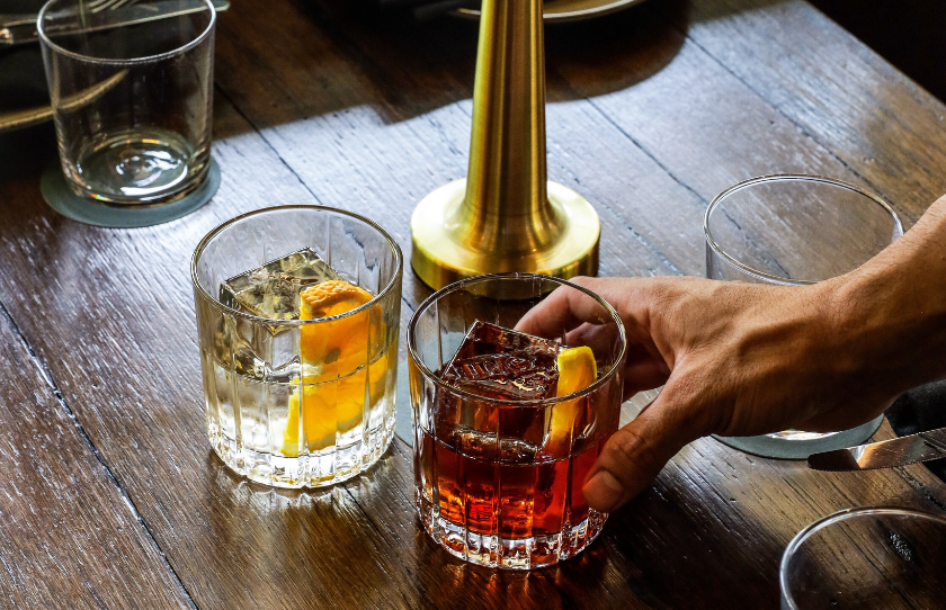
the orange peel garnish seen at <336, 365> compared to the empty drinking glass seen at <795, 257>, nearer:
orange peel garnish
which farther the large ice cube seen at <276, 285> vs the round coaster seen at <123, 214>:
round coaster
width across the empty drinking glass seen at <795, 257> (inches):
4
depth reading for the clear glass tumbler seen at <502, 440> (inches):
25
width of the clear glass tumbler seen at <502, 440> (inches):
3
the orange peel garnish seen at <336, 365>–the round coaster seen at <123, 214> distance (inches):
9
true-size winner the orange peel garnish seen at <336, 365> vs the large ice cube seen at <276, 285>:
orange peel garnish
